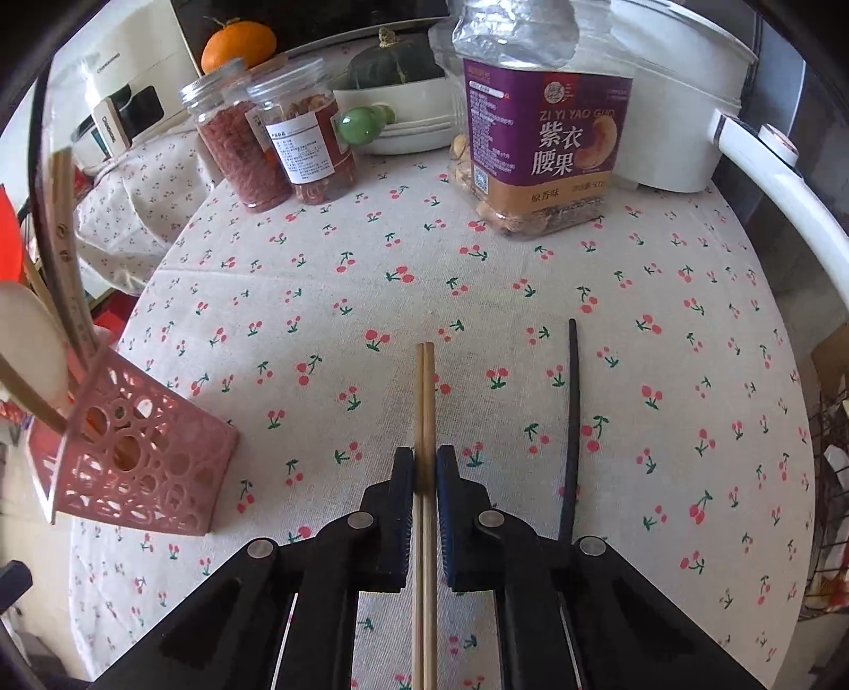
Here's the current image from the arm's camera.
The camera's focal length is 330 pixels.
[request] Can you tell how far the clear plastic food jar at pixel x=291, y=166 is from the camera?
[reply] Close to 197 mm.
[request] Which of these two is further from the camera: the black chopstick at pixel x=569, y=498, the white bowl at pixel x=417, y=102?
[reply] The white bowl, by depth.
